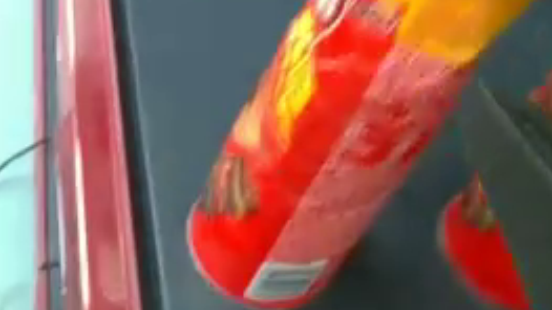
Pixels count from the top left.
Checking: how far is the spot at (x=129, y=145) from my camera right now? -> Roughly 34.2cm from the viewpoint.
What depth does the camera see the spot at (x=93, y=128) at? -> It's roughly 36.0cm from the lens.
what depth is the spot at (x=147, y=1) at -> Somewhere near 40.3cm.
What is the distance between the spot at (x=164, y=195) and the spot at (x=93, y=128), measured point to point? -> About 6.5cm, straight-line.
